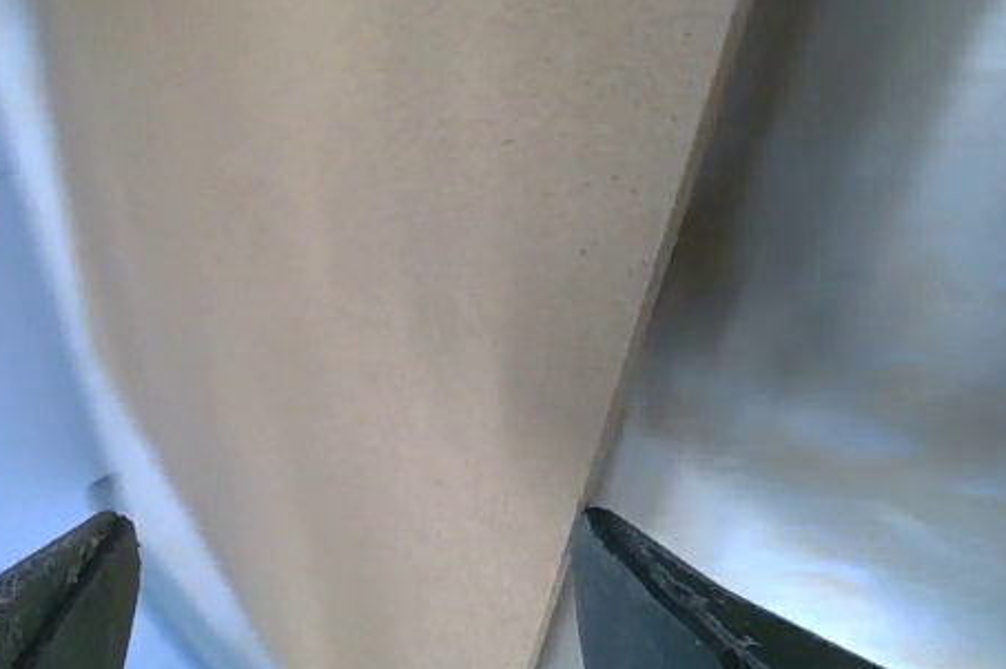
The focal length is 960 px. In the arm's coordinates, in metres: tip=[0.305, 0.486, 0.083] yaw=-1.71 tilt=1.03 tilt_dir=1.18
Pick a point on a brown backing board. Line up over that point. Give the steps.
Brown backing board: at (386, 49)
Going straight down, the gripper lands at: (604, 417)
Error right in the picture ~ -0.067 m
Error up in the picture ~ 0.047 m
Picture right, in the arm's axes = (cos(yaw), sin(yaw)) = (cos(-1.71), sin(-1.71)) = (-0.139, -0.990)
Picture up, in the arm's axes = (-sin(yaw), cos(yaw)) = (0.990, -0.139)
Move = error right * picture right + error up * picture up = -0.067 * (-0.139, -0.990) + 0.047 * (0.990, -0.139) = (0.056, 0.060) m
Goal = tip + move = (0.305, 0.486) + (0.056, 0.060) = (0.361, 0.546) m
Distance to move = sqrt(0.056**2 + 0.060**2) = 0.082 m
Lined up before the move (within 0.02 m)? 0.082 >= 0.02, so no
